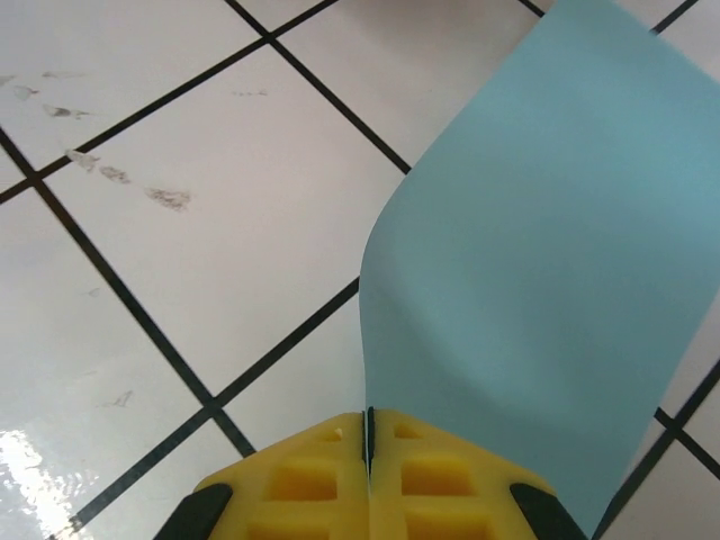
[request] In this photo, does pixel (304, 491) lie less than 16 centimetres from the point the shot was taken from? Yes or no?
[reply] Yes.
